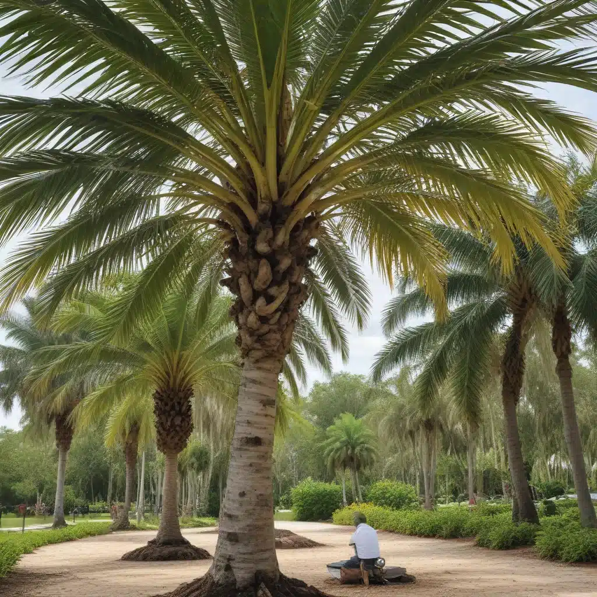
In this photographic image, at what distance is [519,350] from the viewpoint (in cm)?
1652

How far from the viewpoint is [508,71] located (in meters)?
6.11

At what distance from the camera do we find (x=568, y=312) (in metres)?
15.0

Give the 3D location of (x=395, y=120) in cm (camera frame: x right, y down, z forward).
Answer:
(118, -216, 734)

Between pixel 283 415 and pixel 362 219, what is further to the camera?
pixel 283 415

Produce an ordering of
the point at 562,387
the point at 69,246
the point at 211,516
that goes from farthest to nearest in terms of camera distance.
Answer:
1. the point at 211,516
2. the point at 562,387
3. the point at 69,246

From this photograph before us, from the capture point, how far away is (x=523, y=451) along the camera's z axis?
3488 cm

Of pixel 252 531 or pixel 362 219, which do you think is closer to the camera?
pixel 252 531

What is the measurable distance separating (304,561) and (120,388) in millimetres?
7129

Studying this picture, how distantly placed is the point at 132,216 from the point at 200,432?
1751 centimetres

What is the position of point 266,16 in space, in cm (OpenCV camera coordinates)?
(-33, -289, 619)

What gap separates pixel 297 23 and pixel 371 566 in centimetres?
764

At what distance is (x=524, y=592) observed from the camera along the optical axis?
819cm

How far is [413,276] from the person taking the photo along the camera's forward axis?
31.2 feet

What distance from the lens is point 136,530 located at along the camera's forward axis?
95.0 feet

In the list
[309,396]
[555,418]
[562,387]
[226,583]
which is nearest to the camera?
[226,583]

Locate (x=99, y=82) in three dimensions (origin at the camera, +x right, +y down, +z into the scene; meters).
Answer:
(-2.27, -2.47, 6.92)

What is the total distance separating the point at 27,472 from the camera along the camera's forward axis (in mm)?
49406

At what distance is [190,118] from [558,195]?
4.59 meters

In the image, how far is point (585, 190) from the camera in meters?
13.5

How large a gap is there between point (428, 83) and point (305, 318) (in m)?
9.97

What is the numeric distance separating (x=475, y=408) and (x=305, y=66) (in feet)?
37.6
